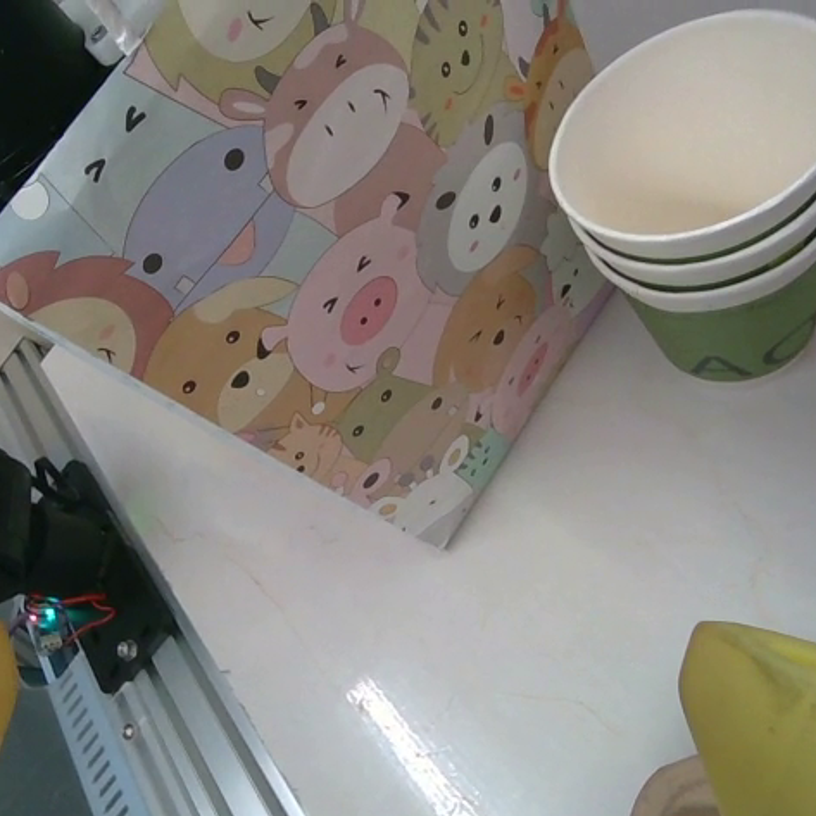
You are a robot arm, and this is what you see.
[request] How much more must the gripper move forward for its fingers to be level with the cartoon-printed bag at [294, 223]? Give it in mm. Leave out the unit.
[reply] 136
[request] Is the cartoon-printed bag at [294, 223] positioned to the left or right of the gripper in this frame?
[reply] left
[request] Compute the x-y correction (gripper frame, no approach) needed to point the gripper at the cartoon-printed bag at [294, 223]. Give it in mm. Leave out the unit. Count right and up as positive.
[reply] -16, 32
